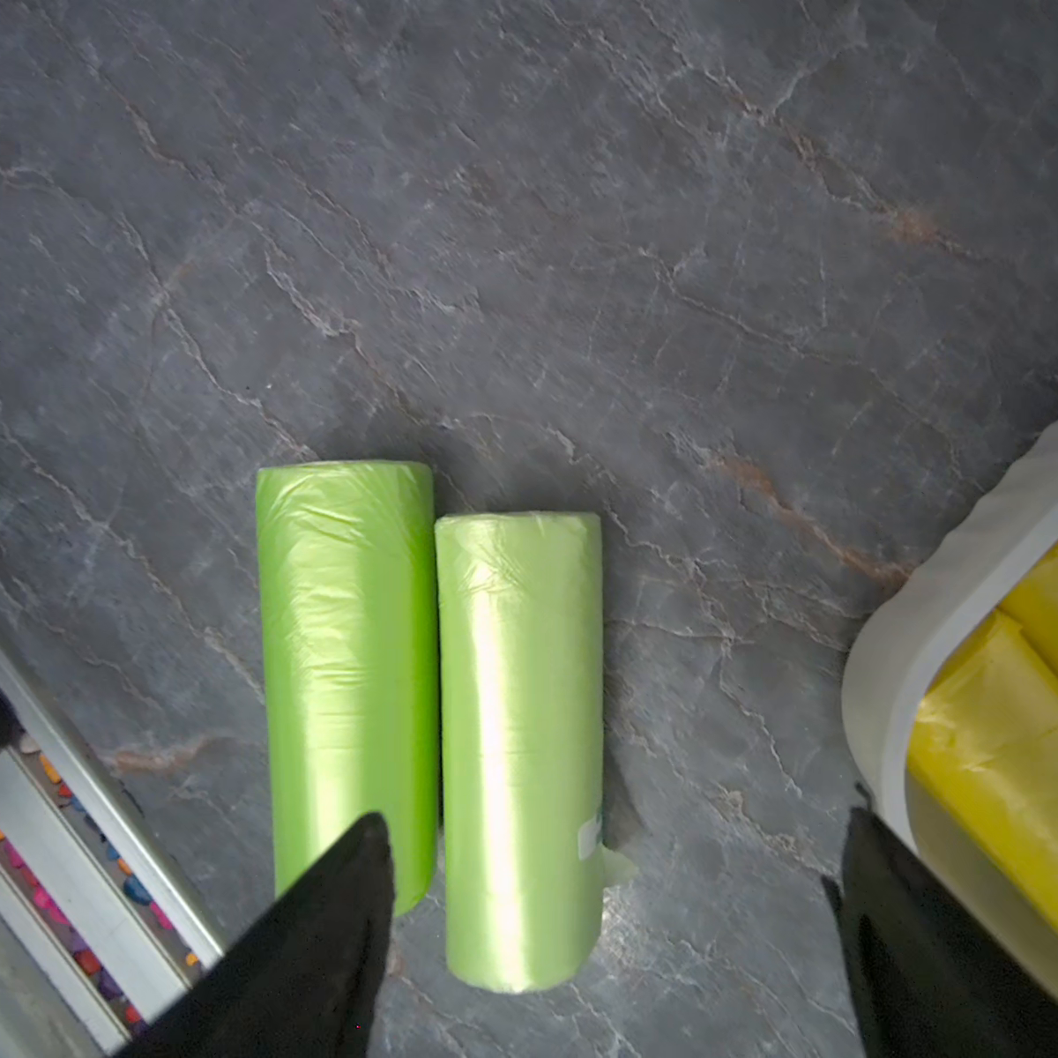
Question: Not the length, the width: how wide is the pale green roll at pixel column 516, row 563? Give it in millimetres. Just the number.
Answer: 47

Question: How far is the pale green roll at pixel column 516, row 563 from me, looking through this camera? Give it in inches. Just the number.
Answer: 6.6

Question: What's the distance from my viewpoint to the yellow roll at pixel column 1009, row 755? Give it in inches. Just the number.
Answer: 6.4

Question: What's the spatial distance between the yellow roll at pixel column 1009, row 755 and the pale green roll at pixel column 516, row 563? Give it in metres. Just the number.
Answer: 0.145

